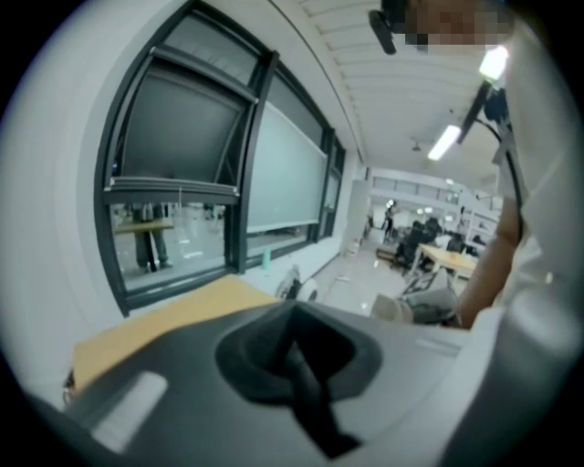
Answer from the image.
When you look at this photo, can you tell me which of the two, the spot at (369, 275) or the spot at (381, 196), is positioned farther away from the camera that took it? spot at (381, 196)
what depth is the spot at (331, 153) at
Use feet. 6.9
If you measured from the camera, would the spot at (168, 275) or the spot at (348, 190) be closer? spot at (168, 275)
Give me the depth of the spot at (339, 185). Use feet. 9.0
